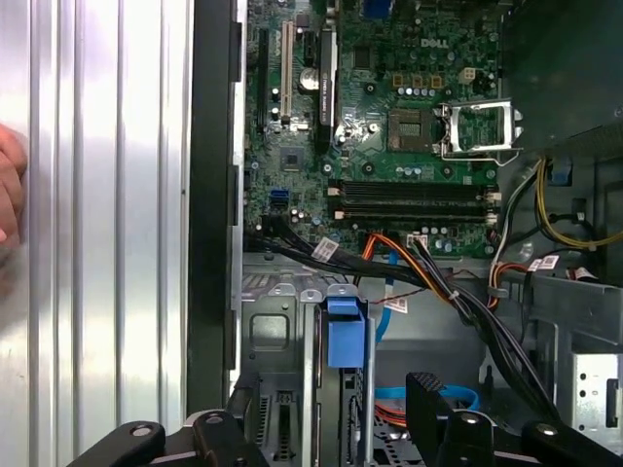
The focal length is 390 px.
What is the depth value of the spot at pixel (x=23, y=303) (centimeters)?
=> About 36.4 cm.
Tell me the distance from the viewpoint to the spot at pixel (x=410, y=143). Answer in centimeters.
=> About 36.1 cm.
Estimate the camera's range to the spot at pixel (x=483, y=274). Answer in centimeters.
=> About 37.1 cm.
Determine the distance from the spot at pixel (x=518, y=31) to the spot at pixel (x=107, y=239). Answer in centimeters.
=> About 43.1 cm.
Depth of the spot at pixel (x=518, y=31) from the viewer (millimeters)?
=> About 351 mm.
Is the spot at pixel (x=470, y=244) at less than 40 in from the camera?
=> Yes.
